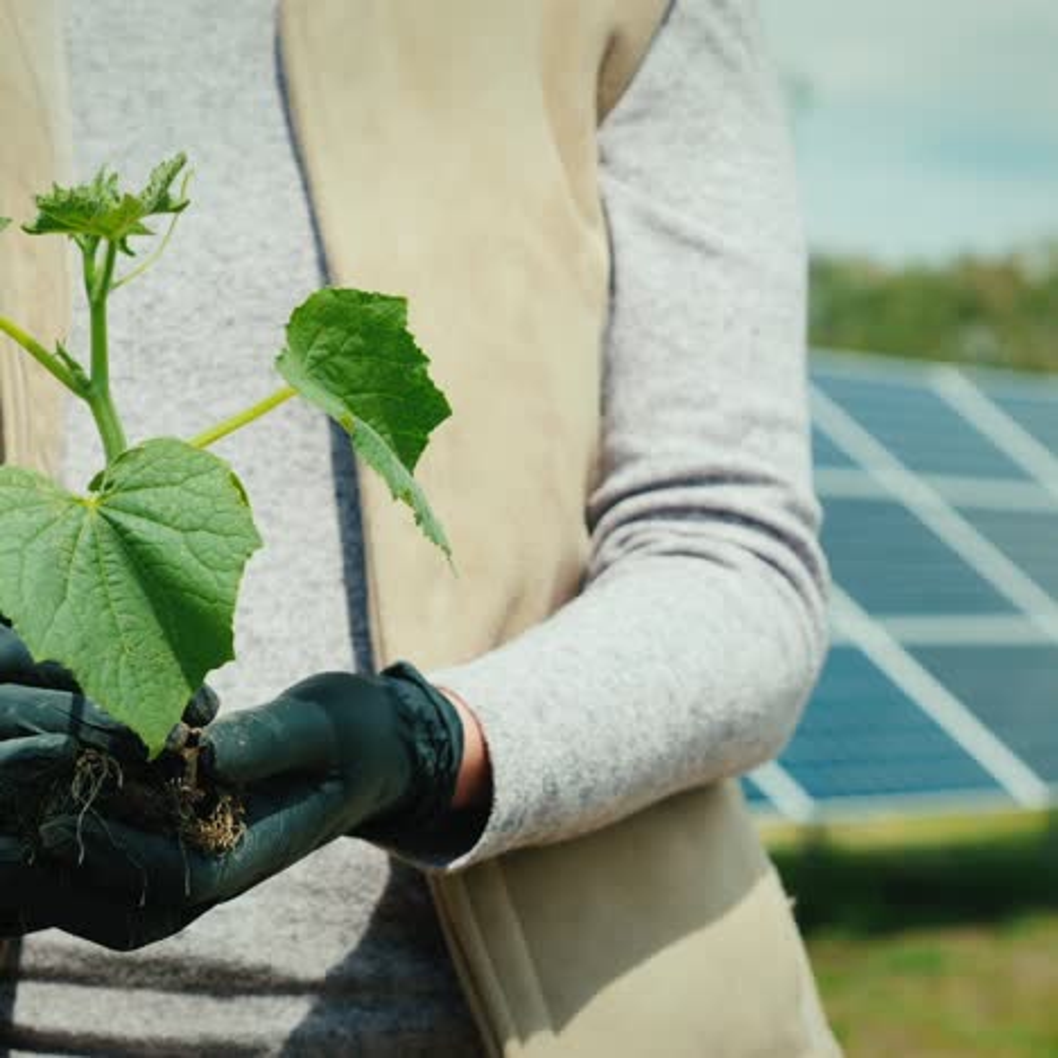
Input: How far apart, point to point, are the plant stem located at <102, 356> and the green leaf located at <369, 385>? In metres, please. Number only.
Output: 0.12
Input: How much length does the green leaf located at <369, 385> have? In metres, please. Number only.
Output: 0.13
